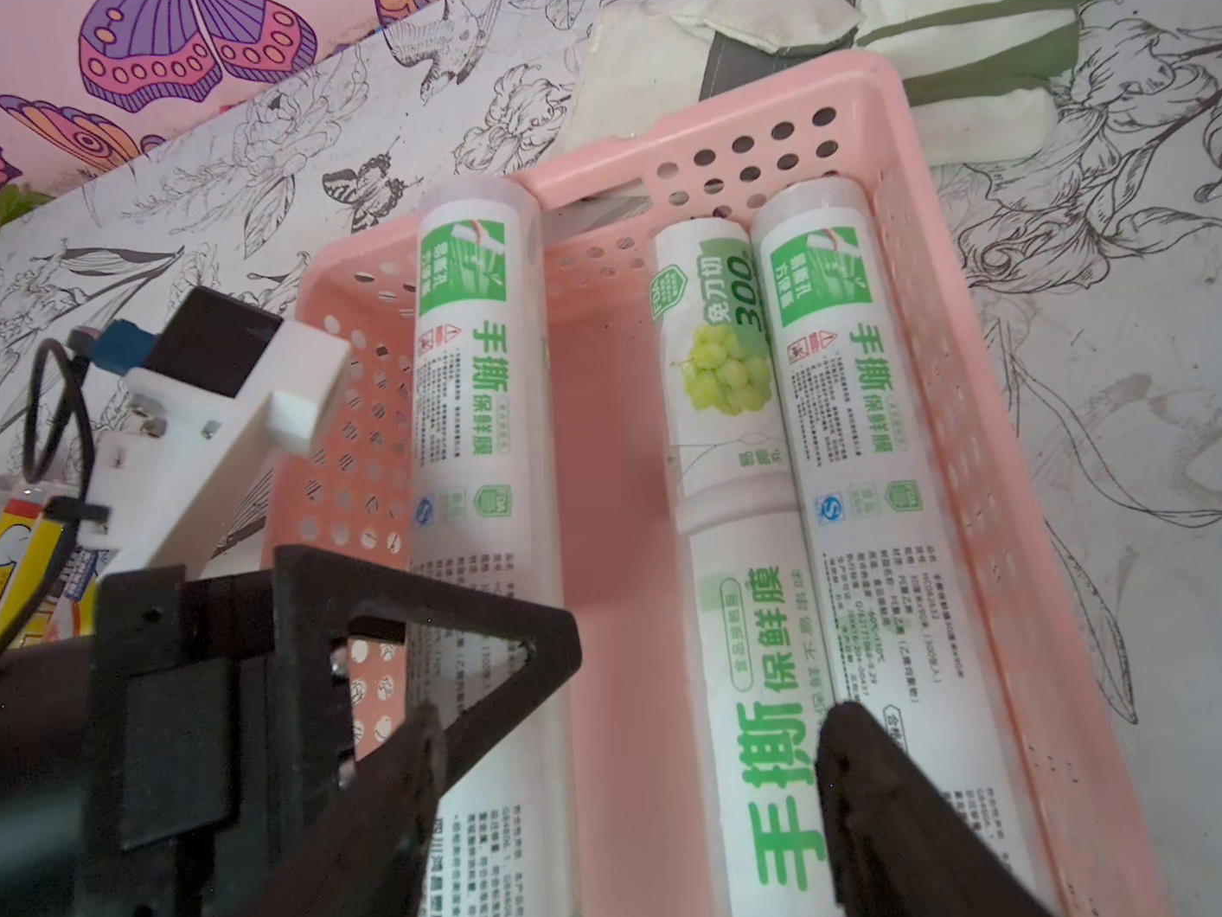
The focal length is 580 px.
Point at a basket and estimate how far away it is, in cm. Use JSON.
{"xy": [824, 119], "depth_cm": 21.4}
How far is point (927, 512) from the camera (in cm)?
18.0
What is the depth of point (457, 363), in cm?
19.3
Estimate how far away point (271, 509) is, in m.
0.23
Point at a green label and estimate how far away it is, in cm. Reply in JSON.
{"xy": [818, 271], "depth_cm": 21.3}
